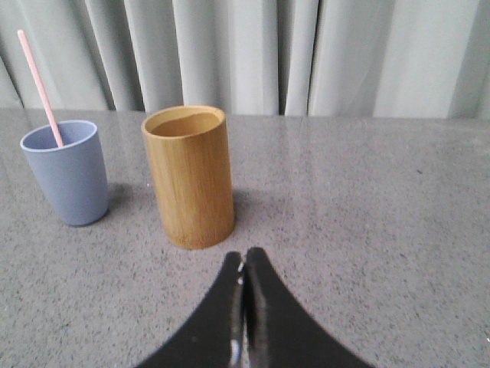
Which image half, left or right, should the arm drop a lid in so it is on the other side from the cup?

right

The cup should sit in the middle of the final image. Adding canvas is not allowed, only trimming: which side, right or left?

right

